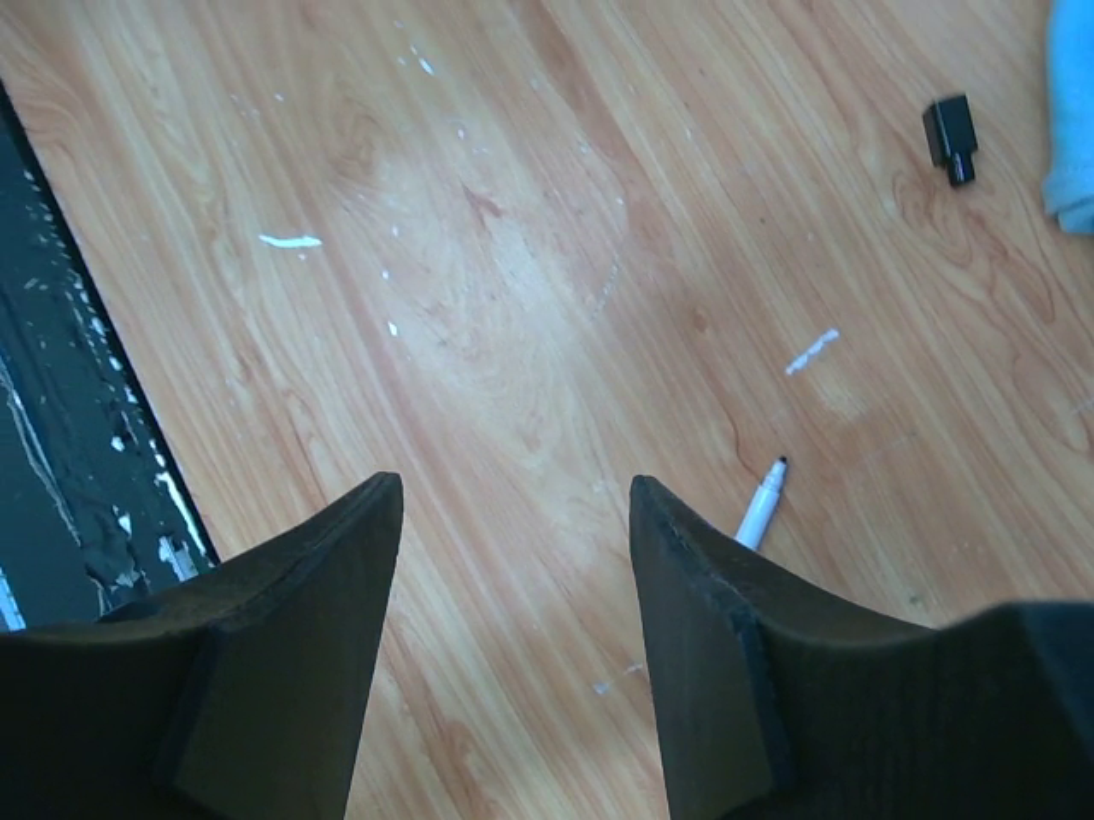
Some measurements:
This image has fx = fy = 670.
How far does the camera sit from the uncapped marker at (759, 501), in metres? ~0.272 m
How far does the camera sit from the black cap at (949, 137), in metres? ~0.255 m
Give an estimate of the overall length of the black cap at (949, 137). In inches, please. ~1.3 in
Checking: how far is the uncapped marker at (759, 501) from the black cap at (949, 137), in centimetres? ~16.0 cm
